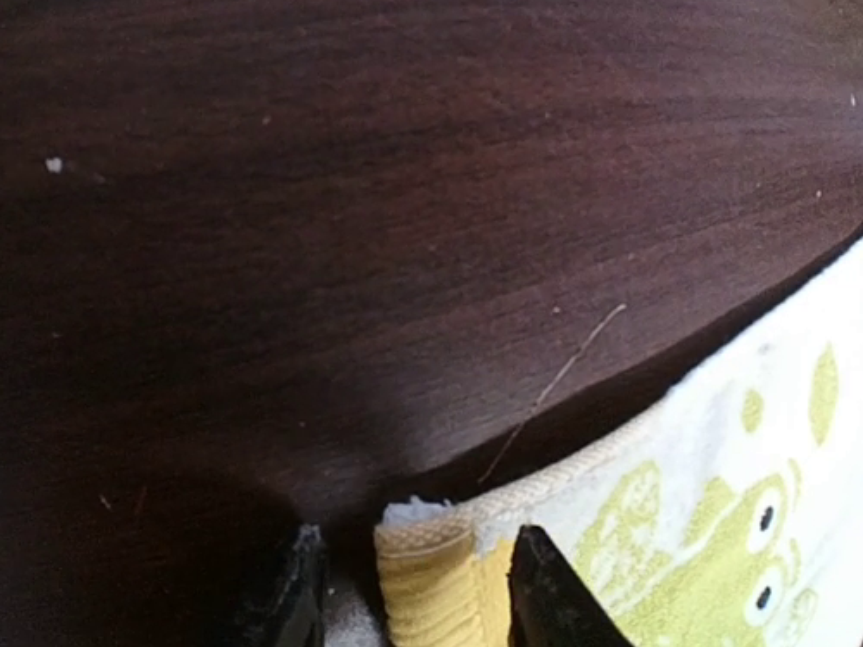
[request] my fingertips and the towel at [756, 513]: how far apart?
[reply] The Euclidean distance from the gripper fingertips to the towel at [756, 513] is 13.3 cm.
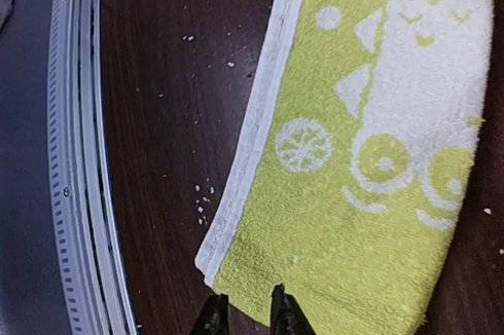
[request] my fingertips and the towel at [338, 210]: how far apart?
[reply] The Euclidean distance from the gripper fingertips to the towel at [338, 210] is 8.8 cm.
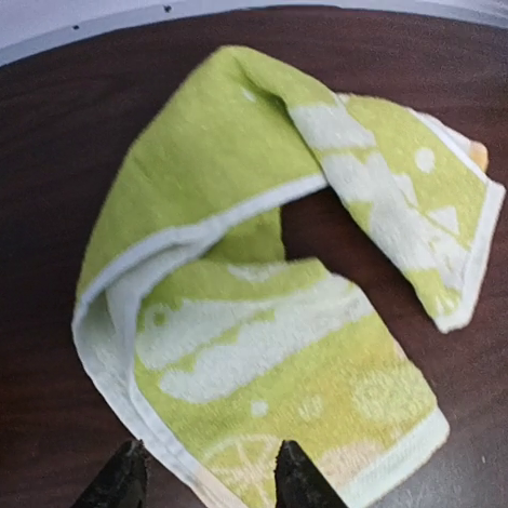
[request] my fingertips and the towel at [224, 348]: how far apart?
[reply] The Euclidean distance from the gripper fingertips to the towel at [224, 348] is 7.4 cm.
